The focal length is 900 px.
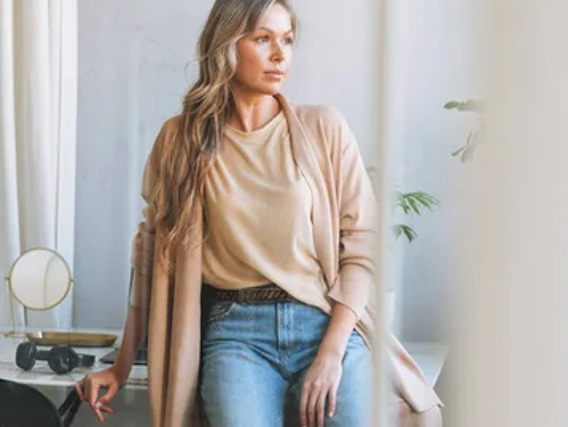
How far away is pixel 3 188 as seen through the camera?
1.57m

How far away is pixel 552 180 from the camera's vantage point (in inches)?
8.6

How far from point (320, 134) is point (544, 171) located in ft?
3.40

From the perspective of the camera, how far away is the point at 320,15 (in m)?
1.57

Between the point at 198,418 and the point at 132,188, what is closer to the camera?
the point at 198,418

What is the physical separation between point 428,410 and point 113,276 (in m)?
0.76

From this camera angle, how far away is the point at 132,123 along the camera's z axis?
63.2 inches

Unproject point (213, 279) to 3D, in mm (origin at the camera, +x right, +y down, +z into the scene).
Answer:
(-92, 87, 1185)

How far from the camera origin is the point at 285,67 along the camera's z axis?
132 cm

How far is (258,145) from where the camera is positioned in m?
1.24

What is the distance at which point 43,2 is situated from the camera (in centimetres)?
157

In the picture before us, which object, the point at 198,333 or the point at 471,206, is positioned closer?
the point at 471,206

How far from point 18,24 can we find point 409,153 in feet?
2.35

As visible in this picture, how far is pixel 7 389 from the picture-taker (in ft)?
4.01

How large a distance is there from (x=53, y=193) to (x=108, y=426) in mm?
428

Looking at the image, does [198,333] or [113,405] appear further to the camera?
[113,405]

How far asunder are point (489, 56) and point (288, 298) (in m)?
0.96

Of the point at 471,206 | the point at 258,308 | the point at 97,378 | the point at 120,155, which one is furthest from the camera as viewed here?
the point at 120,155

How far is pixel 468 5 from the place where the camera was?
0.23 meters

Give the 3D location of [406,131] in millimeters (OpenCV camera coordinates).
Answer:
(195, -130, 1442)

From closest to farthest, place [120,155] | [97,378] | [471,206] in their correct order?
[471,206], [97,378], [120,155]

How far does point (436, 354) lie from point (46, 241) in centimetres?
71

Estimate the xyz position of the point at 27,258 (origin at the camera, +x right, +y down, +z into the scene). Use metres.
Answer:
(-0.45, 0.08, 1.57)
